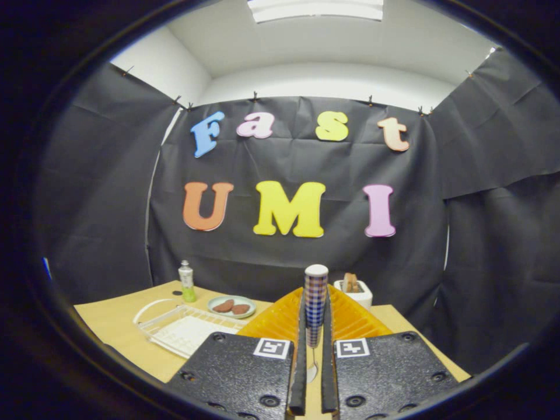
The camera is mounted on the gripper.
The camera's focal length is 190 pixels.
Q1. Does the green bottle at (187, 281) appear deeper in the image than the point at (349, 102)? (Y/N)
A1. N

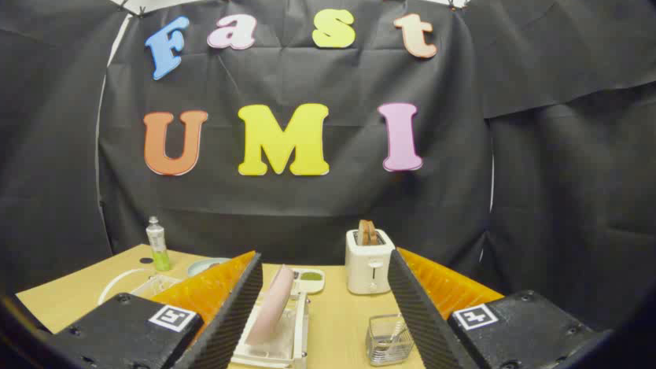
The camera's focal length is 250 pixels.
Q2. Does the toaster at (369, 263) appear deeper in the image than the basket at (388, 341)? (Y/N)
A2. Y

